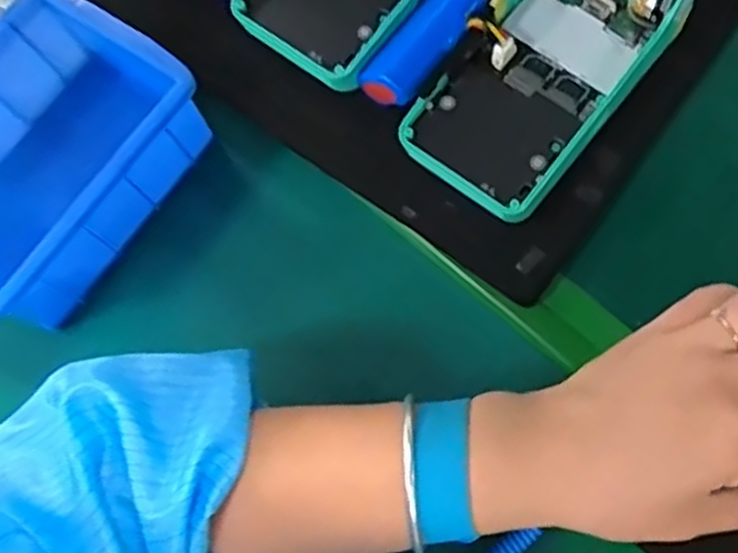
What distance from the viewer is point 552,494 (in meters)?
0.262

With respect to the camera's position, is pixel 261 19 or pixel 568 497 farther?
pixel 261 19

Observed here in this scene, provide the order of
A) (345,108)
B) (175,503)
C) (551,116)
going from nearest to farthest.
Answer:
(175,503), (551,116), (345,108)

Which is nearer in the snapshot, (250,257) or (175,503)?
(175,503)

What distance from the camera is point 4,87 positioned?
1.300ft

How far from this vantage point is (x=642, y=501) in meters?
0.250

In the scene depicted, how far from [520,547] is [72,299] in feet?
0.792

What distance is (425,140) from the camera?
0.358 metres

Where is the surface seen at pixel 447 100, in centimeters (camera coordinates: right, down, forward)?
(3.9, -8.2, 36.1)

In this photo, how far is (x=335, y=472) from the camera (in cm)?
28.6

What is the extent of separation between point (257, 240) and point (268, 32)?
100 millimetres

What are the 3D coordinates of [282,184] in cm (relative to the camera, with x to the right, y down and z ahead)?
(-4.1, -4.5, 40.1)

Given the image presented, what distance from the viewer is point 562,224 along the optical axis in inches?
13.58

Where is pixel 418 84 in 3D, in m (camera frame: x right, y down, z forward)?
(0.026, -0.089, 0.361)

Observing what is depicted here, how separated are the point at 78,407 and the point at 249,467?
61mm

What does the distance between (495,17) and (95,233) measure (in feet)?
0.693

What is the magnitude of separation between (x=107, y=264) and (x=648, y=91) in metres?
0.280

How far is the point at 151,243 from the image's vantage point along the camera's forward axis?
401 millimetres

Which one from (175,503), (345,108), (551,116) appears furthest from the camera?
(345,108)

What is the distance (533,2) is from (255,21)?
136 mm

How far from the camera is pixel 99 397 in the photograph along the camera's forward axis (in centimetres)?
28.0

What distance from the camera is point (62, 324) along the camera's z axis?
39.1cm
